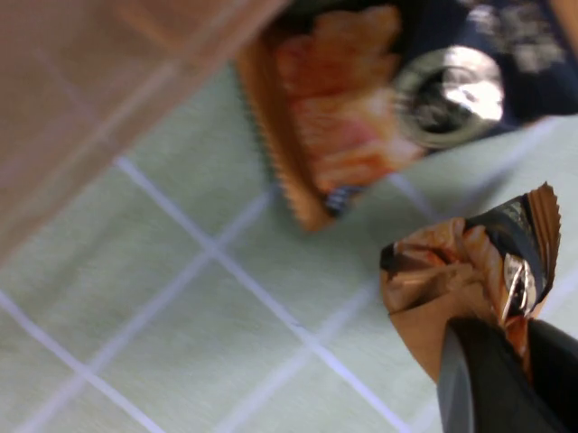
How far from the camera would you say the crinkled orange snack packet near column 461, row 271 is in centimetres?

11.9 cm

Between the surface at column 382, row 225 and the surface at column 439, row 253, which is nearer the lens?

The surface at column 439, row 253

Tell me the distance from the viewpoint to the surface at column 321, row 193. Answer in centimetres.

14.5 cm

